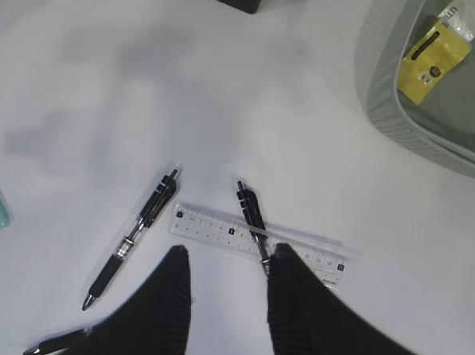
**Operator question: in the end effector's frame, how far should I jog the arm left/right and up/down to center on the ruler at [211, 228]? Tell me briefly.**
Shift 1.2 centimeters left and 12.0 centimeters down.

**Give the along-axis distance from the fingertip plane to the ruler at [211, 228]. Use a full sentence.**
Depth-wise, along the approach, the ruler at [211, 228] lies in front of the fingers by 20.4 centimeters.

